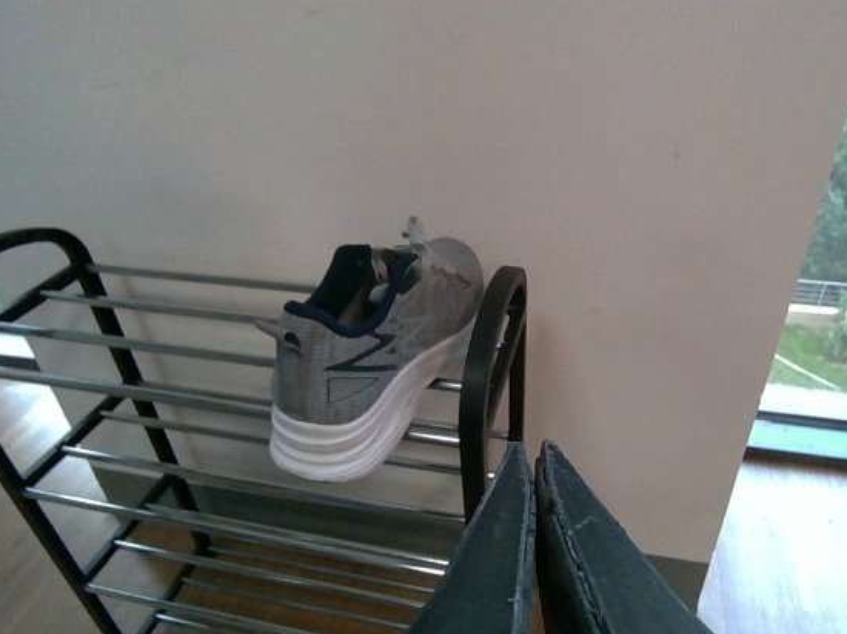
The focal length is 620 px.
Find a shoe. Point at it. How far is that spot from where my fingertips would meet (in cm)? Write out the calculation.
Where the fingertips would meet: pixel (531, 460), depth ≈ 10.0 cm
Shoe: pixel (371, 337), depth ≈ 37.0 cm
Ahead = object depth - fingertip depth = 37.0 - 10.0 = 27.0 cm
Right of the fingertips ≈ -7.5 cm
Down from the fingertips ≈ -1.4 cm
Distance = √(ahead² + right² + down²) = √(27.0² + (-7.5)² + (-1.4)²) = 28.1 cm
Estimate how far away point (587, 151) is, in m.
0.513
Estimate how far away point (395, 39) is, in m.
0.494
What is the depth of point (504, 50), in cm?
48.2
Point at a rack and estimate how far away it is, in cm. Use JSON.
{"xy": [217, 568], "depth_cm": 89.4}
